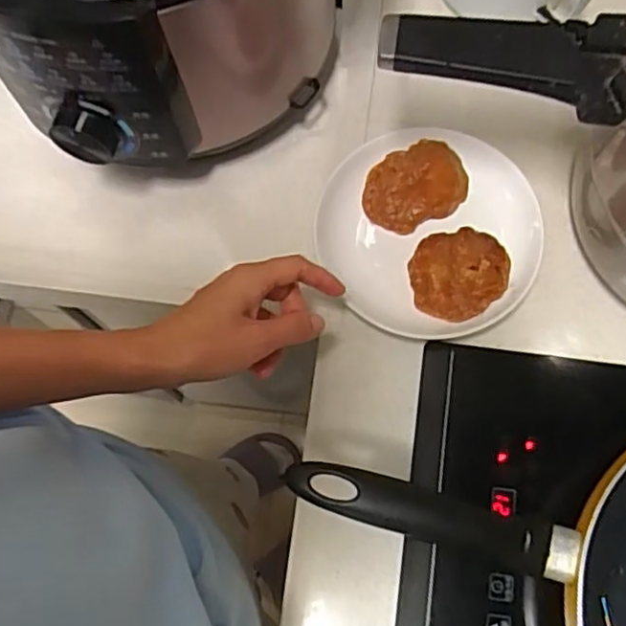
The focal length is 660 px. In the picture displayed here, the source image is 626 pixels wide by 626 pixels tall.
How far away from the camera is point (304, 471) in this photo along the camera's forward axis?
0.393 metres

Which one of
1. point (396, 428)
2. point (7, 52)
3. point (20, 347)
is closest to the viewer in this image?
point (20, 347)

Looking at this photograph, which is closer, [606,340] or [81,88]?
[81,88]

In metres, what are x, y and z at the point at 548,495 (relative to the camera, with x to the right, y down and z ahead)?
(0.170, 0.131, 0.462)

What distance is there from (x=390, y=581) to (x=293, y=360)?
765mm

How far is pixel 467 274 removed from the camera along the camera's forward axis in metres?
0.501

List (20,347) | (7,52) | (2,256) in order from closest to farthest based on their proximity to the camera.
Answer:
(20,347)
(7,52)
(2,256)

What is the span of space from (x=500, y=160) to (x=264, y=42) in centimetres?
25.7

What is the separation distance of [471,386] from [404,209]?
149mm

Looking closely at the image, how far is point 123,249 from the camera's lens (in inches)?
21.80

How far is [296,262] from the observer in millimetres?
439

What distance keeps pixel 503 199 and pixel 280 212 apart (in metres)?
0.179

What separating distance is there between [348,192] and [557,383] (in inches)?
8.65

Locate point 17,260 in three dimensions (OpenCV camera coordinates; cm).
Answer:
(-23.7, -4.1, 54.8)

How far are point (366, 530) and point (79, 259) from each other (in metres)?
0.313

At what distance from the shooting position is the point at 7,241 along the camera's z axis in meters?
0.552

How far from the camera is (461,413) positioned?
489mm

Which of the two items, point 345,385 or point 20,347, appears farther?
point 345,385

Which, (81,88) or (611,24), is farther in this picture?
(81,88)

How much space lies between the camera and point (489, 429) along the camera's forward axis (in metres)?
0.484

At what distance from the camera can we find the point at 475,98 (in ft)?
1.893

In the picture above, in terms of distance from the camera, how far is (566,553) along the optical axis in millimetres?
396

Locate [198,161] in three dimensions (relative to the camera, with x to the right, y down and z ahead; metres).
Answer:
(-0.094, -0.125, 0.563)
